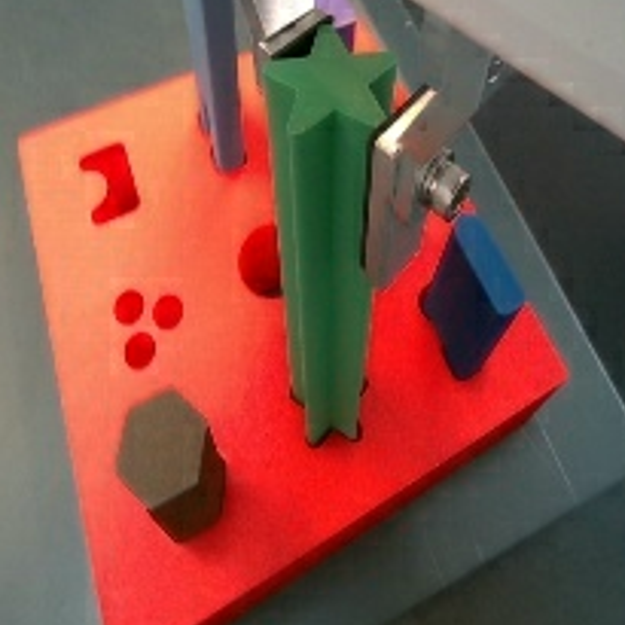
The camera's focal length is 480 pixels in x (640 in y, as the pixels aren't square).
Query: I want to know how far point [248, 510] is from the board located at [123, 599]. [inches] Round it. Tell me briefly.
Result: I get 2 inches.
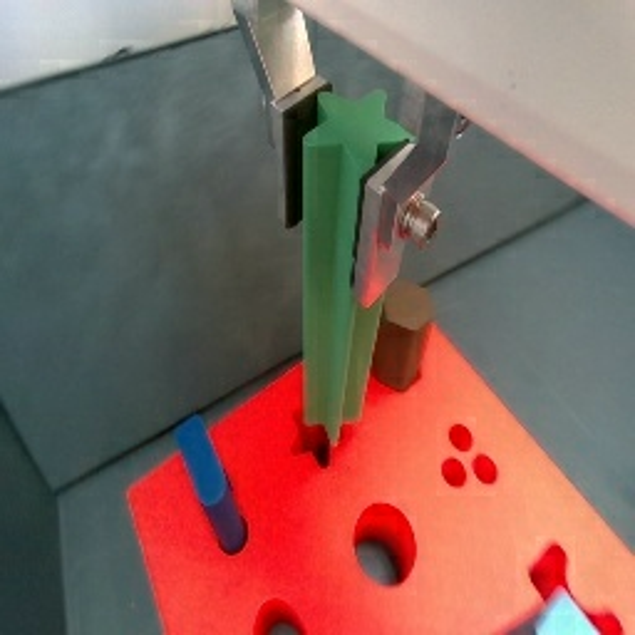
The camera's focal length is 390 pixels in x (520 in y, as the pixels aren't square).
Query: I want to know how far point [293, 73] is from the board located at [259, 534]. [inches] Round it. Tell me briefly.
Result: I get 7 inches.
